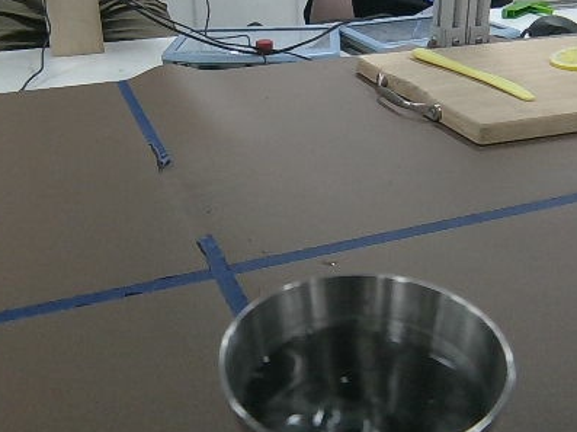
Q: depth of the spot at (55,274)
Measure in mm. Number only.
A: 364
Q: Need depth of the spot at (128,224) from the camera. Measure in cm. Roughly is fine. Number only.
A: 41
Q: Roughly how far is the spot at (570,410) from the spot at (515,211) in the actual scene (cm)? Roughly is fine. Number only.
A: 17
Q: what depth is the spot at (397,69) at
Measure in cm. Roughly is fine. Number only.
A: 66
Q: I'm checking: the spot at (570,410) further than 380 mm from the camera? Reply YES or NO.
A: NO
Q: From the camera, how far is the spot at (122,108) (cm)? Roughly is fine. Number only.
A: 62
